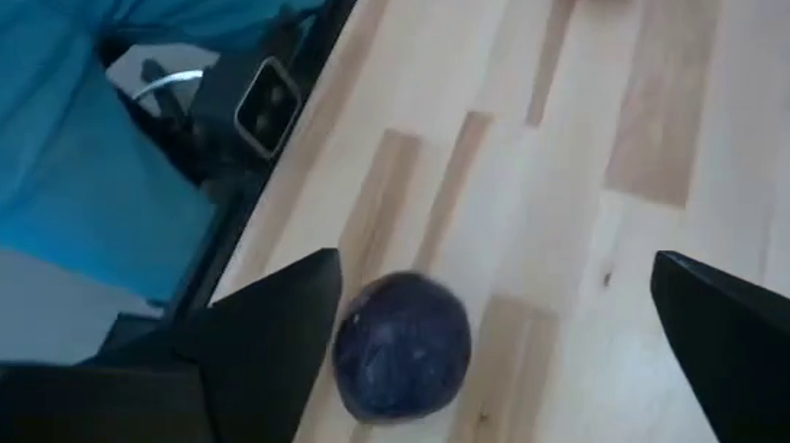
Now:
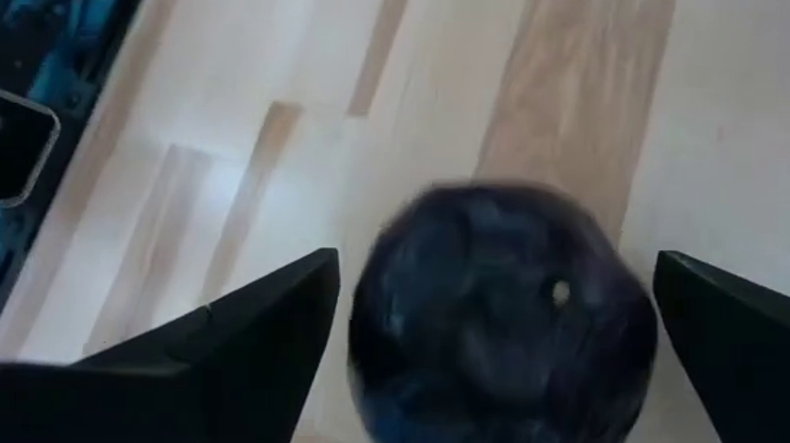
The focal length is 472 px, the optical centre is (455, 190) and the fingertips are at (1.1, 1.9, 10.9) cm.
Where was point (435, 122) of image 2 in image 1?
[581, 137]
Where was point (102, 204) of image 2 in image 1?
[331, 164]
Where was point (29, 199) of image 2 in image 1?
[276, 152]
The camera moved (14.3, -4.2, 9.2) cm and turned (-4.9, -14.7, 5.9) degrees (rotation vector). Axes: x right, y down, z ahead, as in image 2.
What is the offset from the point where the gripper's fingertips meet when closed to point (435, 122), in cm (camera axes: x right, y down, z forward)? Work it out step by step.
Same point in image 1: (581, 137)
Lens distortion: small
Corrected for the turn = (581, 137) rotated by (4.9, 14.7, -5.9) degrees = (717, 66)
Parallax in x = 717 − 435 = 282 px
Pixels from centre = 717 − 455 = 262 px
Depth = (focal length × move right − pixels from centre × move ahead) ÷ parallax = (472 × 14.3 − 262 × 9.2) ÷ 282 = (6749.6 − 2410.4) ÷ 282 = 4339.2 ÷ 282 = 15.4 cm
Right of the camera = (x − centre x) × depth ÷ focal length = (435 − 455) × 15.4 ÷ 472 = -0.7 cm
Down from the camera = (y − centre y) × depth ÷ focal length = (122 − 190) × 15.4 ÷ 472 = -2.2 cm
From the fingertips = (right, down, depth) − fingertips = (-0.7, -2.2, 15.4) − (1.1, 1.9, 10.9) = (-1.8, -4.1, 4.5) cm
Would closing now pinch that exact spot? no
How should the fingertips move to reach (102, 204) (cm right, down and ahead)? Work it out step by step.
Same point in image 1: (331, 164)
Lens distortion: small
Corrected for the turn = (331, 164) rotated by (4.9, 14.7, -5.9) degrees = (450, 131)
Parallax in x = 450 − 102 = 348 px
Pixels from centre = 450 − 455 = -5 px
Depth = (focal length × move right − pixels from centre × move ahead) ÷ parallax = (472 × 14.3 − (-5) × 9.2) ÷ 348 = (6749.6 − (-46)) ÷ 348 = 6795.6 ÷ 348 = 19.5 cm
Right of the camera ≈ -14.8 cm
Down from the camera ≈ 0.6 cm
From the fingertips = (right, down, depth) − fingertips = (-14.8, 0.6, 19.5) − (1.1, 1.9, 10.9) = (-15.9, -1.3, 8.6) cm
Would closing now pinch that exact spot? no
